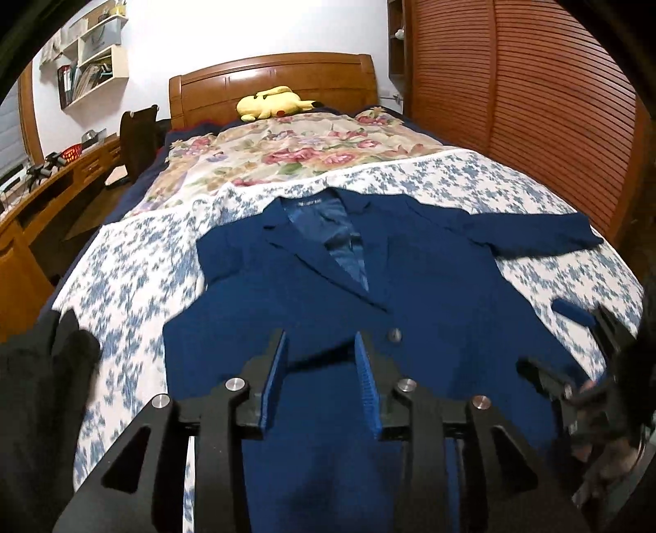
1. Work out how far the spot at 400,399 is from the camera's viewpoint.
Approximately 70 millimeters.
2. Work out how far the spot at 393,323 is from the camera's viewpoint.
Approximately 276 millimeters.
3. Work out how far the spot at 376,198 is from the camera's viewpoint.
Approximately 475 millimeters.
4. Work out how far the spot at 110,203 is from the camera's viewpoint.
Approximately 820 millimeters.
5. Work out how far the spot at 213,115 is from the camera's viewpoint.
Approximately 1226 millimeters.
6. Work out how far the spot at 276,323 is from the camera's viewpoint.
Approximately 269 millimeters.
